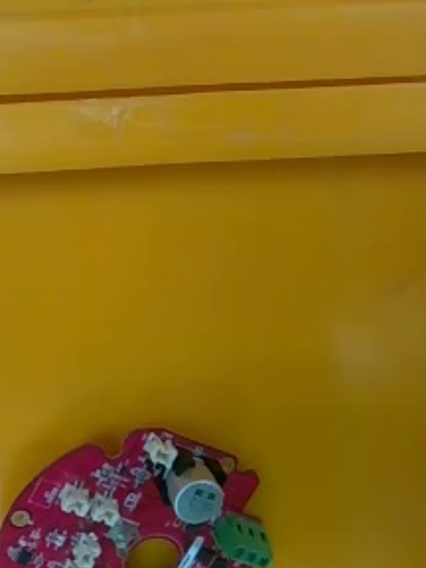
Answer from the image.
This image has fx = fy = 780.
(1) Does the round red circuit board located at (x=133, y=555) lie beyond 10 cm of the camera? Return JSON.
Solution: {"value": true}
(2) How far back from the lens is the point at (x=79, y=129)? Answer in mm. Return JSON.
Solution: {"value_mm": 164}
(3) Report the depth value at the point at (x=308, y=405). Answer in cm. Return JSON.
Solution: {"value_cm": 26.4}
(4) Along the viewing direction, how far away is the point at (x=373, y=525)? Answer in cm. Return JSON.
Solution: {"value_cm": 28.3}
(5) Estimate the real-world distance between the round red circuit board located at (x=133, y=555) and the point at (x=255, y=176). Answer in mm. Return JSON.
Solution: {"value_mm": 133}
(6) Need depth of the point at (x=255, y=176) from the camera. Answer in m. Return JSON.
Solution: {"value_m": 0.239}
